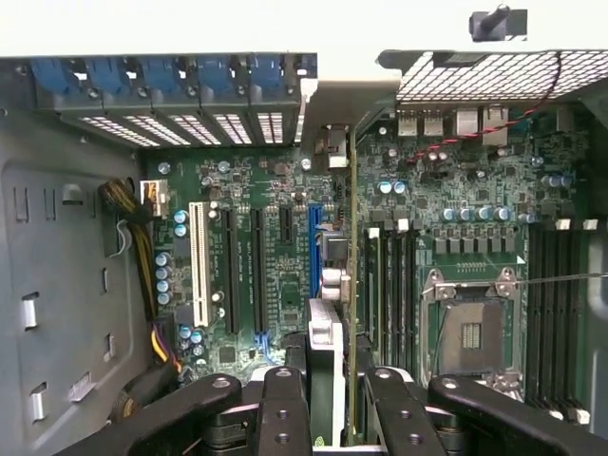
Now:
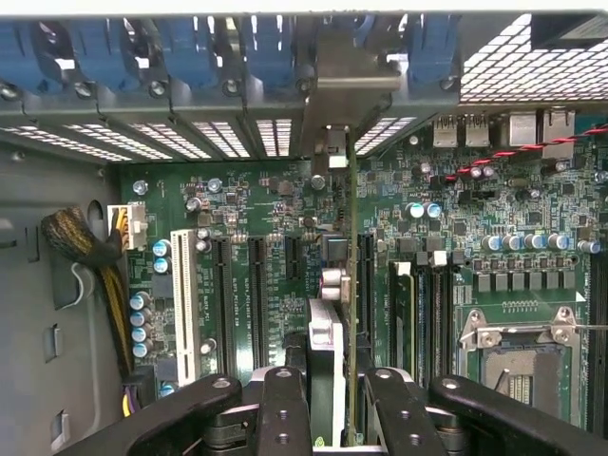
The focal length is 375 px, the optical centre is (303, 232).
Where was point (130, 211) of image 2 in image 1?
[158, 185]
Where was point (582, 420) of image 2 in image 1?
[522, 360]
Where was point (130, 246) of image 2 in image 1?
[158, 213]
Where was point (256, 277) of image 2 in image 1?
[257, 241]
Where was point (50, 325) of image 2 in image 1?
[101, 268]
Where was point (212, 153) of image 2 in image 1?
[222, 140]
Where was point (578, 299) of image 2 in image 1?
[518, 262]
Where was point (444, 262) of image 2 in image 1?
[406, 228]
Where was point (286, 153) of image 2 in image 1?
[280, 140]
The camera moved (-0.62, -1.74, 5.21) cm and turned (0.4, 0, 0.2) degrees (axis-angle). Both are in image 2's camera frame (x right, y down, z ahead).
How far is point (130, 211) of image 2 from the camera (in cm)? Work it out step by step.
Same point in image 1: (158, 185)
Lens distortion: small
Corrected for the turn = (158, 185) rotated by (-0.4, 0, -0.2) degrees = (158, 188)
Disparity in x = 158 - 130 = 28 px
Pixels from centre = 158 - 303 = -145 px
Depth = (focal length · move right - pixels from centre · move ahead) / disparity = (375 · (-0.62) - (-145) · 5.21) / 28 = (-232.5 - (-755.45)) / 28 = 522.95 / 28 = 18.7 cm
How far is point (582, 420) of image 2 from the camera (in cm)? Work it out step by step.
Same point in image 1: (522, 360)
Lens distortion: small
Corrected for the turn = (522, 360) rotated by (-0.4, 0, -0.2) degrees = (523, 362)
Disparity in x = 523 - 582 = -59 px
Pixels from centre = 523 - 303 = 220 px
Depth = (focal length · move right - pixels from centre · move ahead) / disparity = (375 · (-0.62) - 220 · 5.21) / (-59) = (-232.5 - 1146.2) / (-59) = -1378.7 / (-59) = 23.4 cm
